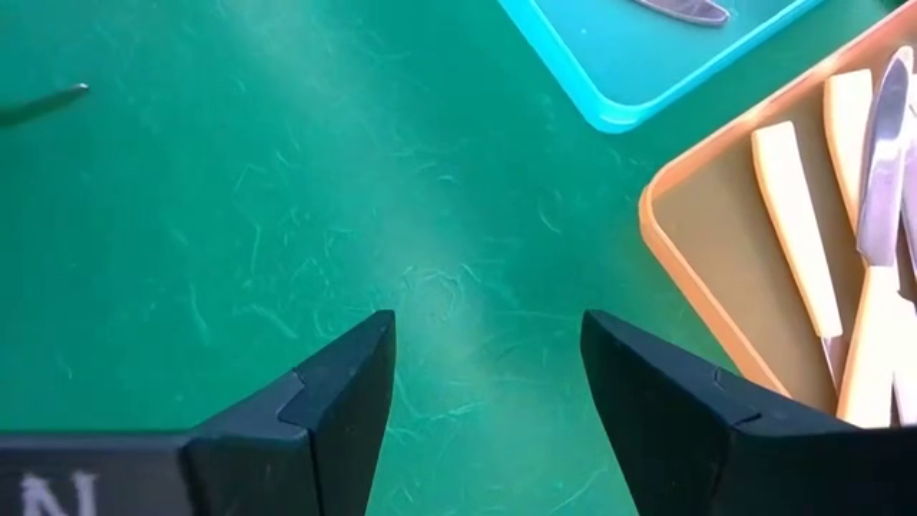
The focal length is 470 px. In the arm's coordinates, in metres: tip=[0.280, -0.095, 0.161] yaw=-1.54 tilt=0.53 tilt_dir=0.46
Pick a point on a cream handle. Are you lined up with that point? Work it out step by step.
Cream handle: at (781, 184)
Where the gripper would land: (544, 322)
Error right in the picture ≈ 0.123 m
Error up in the picture ≈ 0.072 m
Picture right, in the arm's axes = (cos(yaw), sin(yaw)) = (cos(-1.54), sin(-1.54)) = (0.031, -1.000)
Picture up, in the arm's axes = (-sin(yaw), cos(yaw)) = (1.000, 0.031)
Move = error right × picture right + error up × picture up = 0.123 × (0.031, -1.000) + 0.072 × (1.000, 0.031) = (0.076, -0.121) m
Target = tip + move = (0.280, -0.095) + (0.076, -0.121) = (0.356, -0.216) m
Distance to move = √(0.076² + (-0.121)²) = 0.143 m
Lined up (within 0.02 m)? 0.143 ≥ 0.02, so no
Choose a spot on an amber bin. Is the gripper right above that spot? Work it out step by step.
Amber bin: at (705, 222)
Where the gripper would land: (544, 322)
Error right in the picture ≈ 0.089 m
Error up in the picture ≈ 0.054 m
Picture right, in the arm's axes = (cos(yaw), sin(yaw)) = (cos(-1.54), sin(-1.54)) = (0.031, -1.000)
Picture up, in the arm's axes = (-sin(yaw), cos(yaw)) = (1.000, 0.031)
Move = error right × picture right + error up × picture up = 0.089 × (0.031, -1.000) + 0.054 × (1.000, 0.031) = (0.057, -0.087) m
Target = tip + move = (0.280, -0.095) + (0.057, -0.087) = (0.337, -0.182) m
Distance to move = √(0.057² + (-0.087)²) = 0.104 m
Lined up (within 0.02 m)? 0.104 ≥ 0.02, so no
